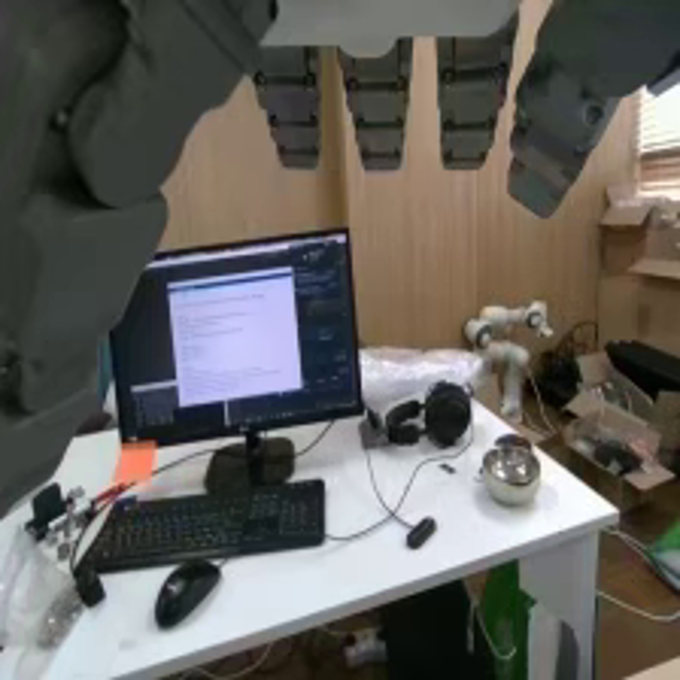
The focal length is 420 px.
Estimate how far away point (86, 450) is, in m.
1.12
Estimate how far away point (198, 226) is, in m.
2.44
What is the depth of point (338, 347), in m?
0.95
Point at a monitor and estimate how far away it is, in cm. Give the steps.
Position in the image: (253, 338)
Edges: (113, 362), (355, 344)
Apparent size = sqrt((355 - 113)^2 + (362 - 344)^2) = 243 px
True size ≈ 53.2 cm
Distance from the camera = focal length * true size / apparent size = 420 * 53.2 / 243 = 92.0 cm
